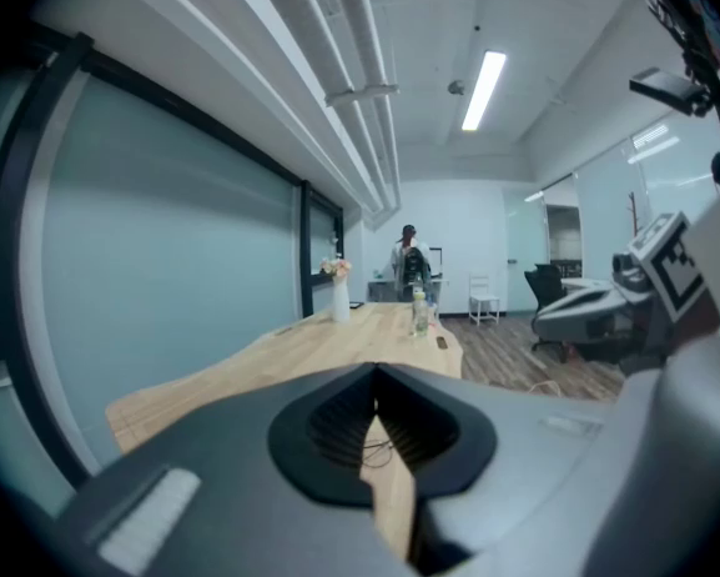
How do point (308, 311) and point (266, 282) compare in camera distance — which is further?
point (308, 311)

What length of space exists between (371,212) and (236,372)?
116.27 inches

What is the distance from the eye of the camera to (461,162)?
8.911 ft

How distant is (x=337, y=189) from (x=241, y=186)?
3.208 feet

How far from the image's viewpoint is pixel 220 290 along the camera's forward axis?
0.881m

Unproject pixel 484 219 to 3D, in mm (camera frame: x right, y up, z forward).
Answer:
(2155, 1182, 2744)

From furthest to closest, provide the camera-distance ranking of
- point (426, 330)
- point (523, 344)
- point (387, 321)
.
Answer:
point (523, 344)
point (387, 321)
point (426, 330)

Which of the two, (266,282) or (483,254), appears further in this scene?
(483,254)

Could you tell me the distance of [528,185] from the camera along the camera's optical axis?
2435 mm

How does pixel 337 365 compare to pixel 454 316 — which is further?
pixel 454 316

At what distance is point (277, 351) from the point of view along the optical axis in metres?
0.644

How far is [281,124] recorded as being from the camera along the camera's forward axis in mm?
748

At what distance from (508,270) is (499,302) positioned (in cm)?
59.5

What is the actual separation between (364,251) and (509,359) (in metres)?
2.172

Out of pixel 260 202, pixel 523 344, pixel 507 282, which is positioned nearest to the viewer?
pixel 260 202

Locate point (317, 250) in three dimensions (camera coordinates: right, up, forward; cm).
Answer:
(-44.9, 39.8, 193.8)

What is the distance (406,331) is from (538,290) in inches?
69.99

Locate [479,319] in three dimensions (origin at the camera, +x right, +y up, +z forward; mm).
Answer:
(2039, -552, 2875)

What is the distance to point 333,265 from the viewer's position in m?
0.924

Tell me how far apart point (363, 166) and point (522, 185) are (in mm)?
3048

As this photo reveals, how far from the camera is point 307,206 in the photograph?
4.953 ft

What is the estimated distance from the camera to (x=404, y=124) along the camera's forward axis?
7.665 ft

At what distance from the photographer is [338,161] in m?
1.524
